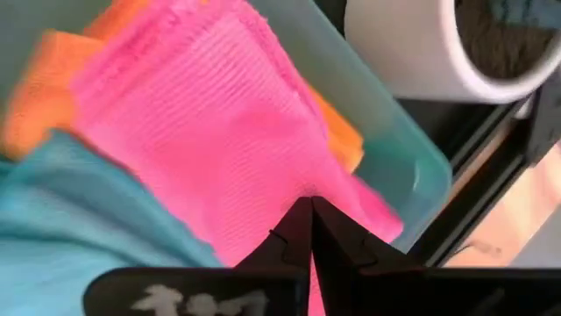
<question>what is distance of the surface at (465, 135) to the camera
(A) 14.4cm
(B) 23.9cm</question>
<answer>(B) 23.9cm</answer>
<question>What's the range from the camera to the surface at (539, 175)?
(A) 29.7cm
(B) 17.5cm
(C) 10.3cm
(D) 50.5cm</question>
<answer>(A) 29.7cm</answer>
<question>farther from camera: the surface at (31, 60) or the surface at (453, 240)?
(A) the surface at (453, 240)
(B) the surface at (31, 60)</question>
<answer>(A) the surface at (453, 240)</answer>
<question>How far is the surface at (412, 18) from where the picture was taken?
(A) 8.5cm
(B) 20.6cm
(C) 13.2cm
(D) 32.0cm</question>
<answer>(C) 13.2cm</answer>
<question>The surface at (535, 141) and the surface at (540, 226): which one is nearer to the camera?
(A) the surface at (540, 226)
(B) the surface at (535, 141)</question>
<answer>(B) the surface at (535, 141)</answer>
